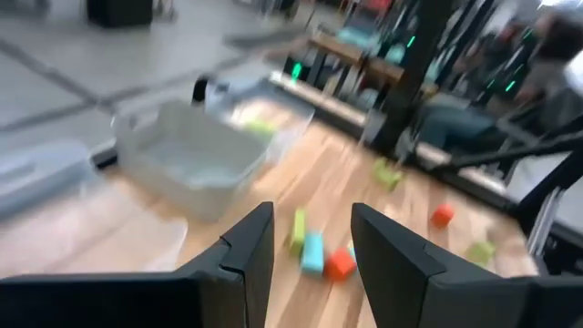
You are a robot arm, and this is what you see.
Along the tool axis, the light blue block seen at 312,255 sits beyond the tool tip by 245 mm.
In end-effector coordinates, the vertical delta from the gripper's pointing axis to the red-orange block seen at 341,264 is 201 mm down.
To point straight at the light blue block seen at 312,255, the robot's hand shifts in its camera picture down.
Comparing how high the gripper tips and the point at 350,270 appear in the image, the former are higher.
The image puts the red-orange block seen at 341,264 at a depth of 392 mm.
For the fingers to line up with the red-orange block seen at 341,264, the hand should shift 52 mm to the right.
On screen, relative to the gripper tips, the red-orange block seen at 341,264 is lower.
